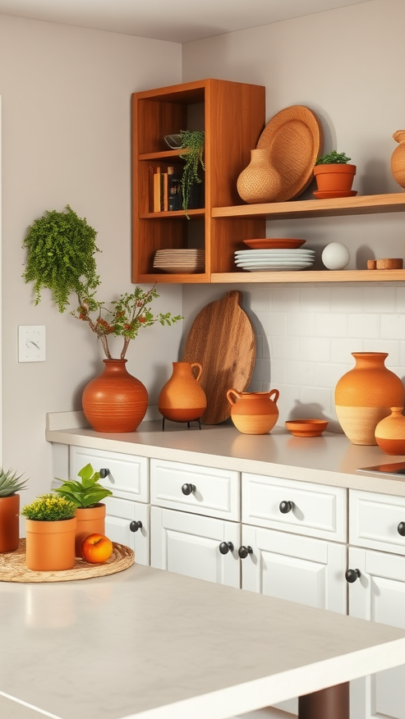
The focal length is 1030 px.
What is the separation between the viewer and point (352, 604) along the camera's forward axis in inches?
124

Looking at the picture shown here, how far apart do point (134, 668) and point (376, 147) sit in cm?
277

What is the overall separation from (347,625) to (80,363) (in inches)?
110

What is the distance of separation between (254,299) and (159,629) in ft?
9.26

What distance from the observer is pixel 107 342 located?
4.41m

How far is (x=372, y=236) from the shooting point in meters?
3.90

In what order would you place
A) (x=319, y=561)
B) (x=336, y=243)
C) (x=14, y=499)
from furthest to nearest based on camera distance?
1. (x=336, y=243)
2. (x=319, y=561)
3. (x=14, y=499)

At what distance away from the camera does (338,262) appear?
383cm

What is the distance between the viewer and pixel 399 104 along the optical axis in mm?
3773

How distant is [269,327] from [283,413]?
14.3 inches

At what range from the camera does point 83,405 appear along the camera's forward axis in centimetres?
424

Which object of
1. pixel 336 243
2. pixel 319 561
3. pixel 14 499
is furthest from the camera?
pixel 336 243

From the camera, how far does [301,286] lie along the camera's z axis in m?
4.19

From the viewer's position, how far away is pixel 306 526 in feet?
10.8

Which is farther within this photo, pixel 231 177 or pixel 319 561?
pixel 231 177

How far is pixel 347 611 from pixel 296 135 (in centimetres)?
191

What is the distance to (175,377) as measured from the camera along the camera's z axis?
4.30 meters

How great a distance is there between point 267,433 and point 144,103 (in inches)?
60.9

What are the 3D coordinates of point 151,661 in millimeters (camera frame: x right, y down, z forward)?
(-75, 443, 1515)

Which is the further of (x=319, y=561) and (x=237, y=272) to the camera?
(x=237, y=272)

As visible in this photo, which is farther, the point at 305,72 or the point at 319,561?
the point at 305,72

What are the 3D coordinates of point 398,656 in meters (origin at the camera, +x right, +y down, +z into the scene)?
(0.31, 0.47, 1.62)

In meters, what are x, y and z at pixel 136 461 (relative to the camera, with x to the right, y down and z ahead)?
(-0.25, 0.38, 3.88)
